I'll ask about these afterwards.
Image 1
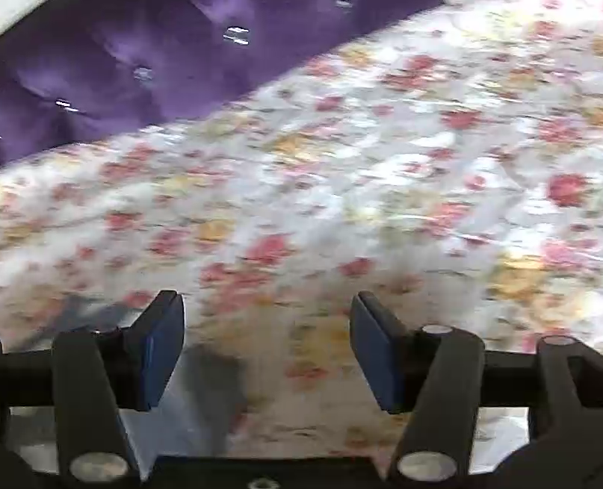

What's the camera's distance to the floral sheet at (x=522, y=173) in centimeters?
27.7 cm.
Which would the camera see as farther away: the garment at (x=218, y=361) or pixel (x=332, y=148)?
Pixel (x=332, y=148).
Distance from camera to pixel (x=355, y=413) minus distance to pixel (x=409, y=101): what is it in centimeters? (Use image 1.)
-15.7 cm.
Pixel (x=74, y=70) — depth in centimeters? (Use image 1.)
46.6 cm.
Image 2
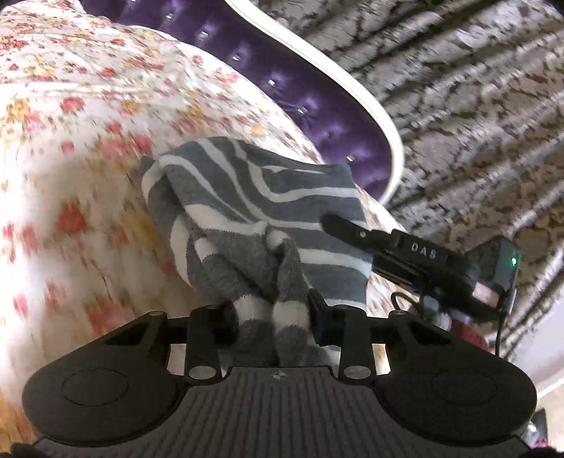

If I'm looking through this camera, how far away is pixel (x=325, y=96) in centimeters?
52.3 cm.
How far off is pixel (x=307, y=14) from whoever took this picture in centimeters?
41.6 cm.
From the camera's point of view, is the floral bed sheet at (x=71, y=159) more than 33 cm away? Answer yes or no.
No.
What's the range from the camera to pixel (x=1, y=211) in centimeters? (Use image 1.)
46.7 cm.
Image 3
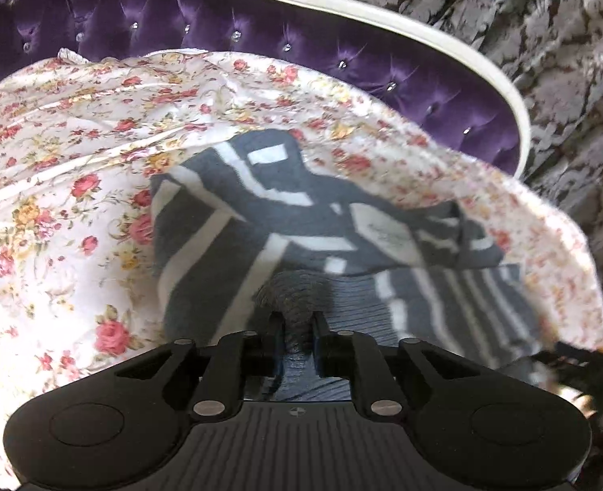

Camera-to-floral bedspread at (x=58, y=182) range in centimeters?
17.2 cm.
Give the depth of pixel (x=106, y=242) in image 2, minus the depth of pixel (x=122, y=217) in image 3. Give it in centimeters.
-3.2 cm.
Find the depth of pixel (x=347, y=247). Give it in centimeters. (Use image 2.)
21.2 cm.
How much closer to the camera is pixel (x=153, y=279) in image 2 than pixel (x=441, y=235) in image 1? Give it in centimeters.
10.7 cm.
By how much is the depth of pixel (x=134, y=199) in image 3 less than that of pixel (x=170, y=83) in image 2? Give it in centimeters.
9.4 cm.
